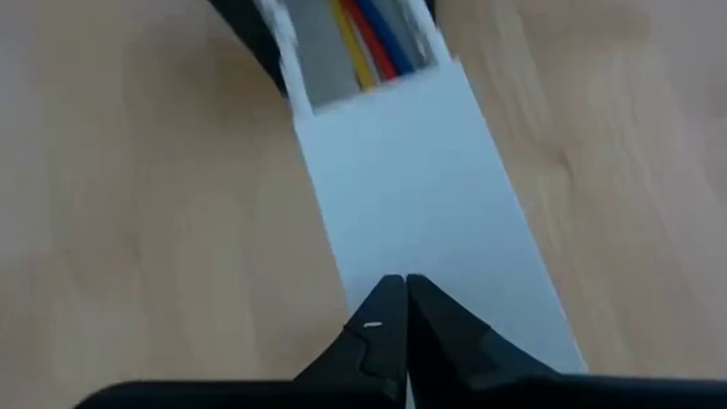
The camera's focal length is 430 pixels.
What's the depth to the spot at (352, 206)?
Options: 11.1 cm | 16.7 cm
11.1 cm

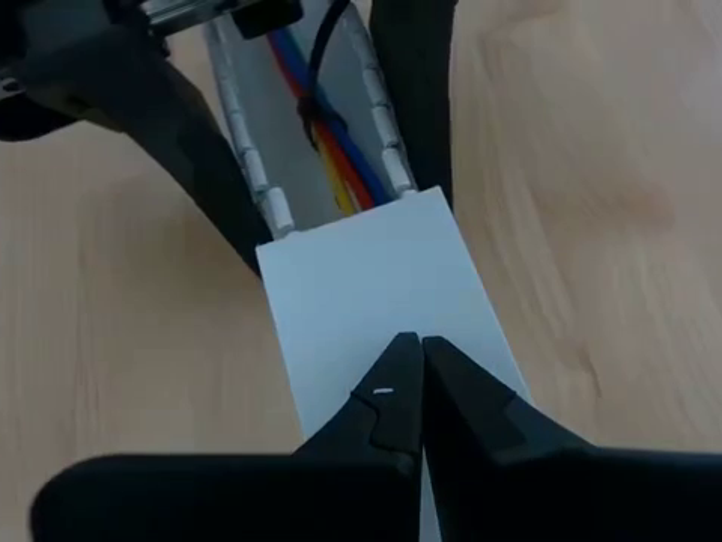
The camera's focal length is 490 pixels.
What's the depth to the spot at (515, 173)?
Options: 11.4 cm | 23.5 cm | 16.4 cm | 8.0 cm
16.4 cm

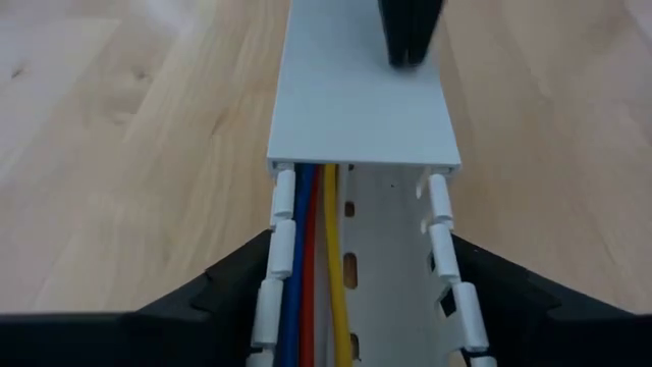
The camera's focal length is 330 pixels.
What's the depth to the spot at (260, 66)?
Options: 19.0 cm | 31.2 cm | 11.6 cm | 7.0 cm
19.0 cm

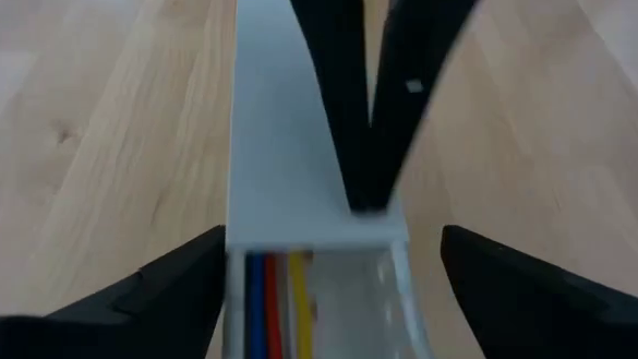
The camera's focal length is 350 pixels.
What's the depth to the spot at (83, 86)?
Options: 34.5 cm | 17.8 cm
17.8 cm

